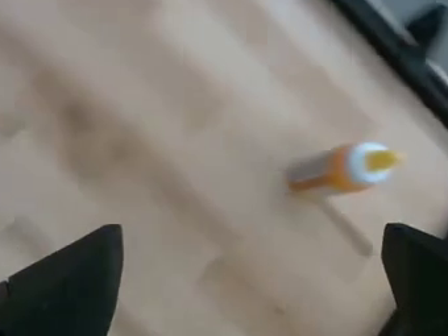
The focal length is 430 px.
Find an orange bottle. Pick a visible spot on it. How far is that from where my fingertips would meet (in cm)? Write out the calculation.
Where the fingertips would meet: at (265, 247), depth ≈ 10.9 cm
Orange bottle: at (344, 166), depth ≈ 28.2 cm
Forward = object depth - fingertip depth = 28.2 - 10.9 = 17.3 cm
Right of the fingertips ≈ 6.9 cm
Down from the fingertips ≈ -2.3 cm
Distance = sqrt(forward^2 + right^2 + down^2) = sqrt(17.3^2 + 6.9^2 + (-2.3)^2) = 18.8 cm
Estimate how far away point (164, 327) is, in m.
0.323
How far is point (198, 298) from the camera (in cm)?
33.2
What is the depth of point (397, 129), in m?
0.400
